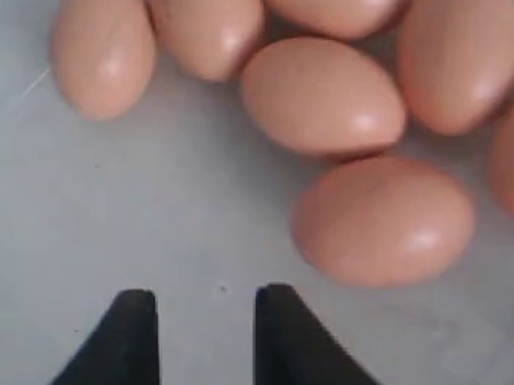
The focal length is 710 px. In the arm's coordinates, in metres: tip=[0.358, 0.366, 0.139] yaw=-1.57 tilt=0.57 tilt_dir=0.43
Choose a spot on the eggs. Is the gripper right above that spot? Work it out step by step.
Eggs: at (320, 91)
Going straight down, the gripper lands at: (296, 296)
Error right in the picture: about 0.013 m
Error up in the picture: about 0.069 m
Picture right, in the arm's axes = (cos(yaw), sin(yaw)) = (cos(-1.57), sin(-1.57)) = (0.001, -1.000)
Picture up, in the arm's axes = (-sin(yaw), cos(yaw)) = (1.000, 0.001)
Move = error right * picture right + error up * picture up = 0.013 * (0.001, -1.000) + 0.069 * (1.000, 0.001) = (0.069, -0.013) m
Target = tip + move = (0.358, 0.366) + (0.069, -0.013) = (0.427, 0.353) m
Length of the move = sqrt(0.069^2 + (-0.013)^2) = 0.070 m
Lined up (within 0.02 m)? 0.070 >= 0.02, so no
